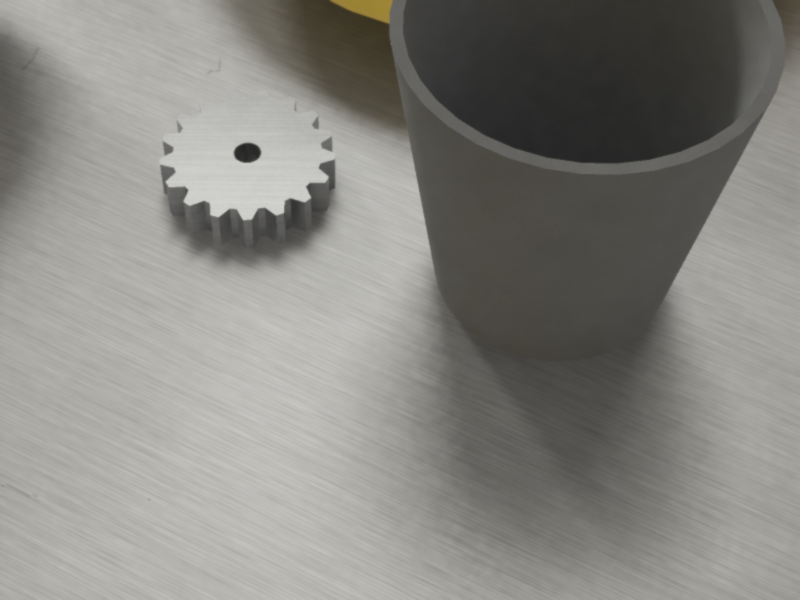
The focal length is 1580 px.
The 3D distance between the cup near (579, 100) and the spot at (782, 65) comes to 76 mm.
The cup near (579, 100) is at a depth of 406 mm.
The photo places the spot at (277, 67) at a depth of 454 mm.
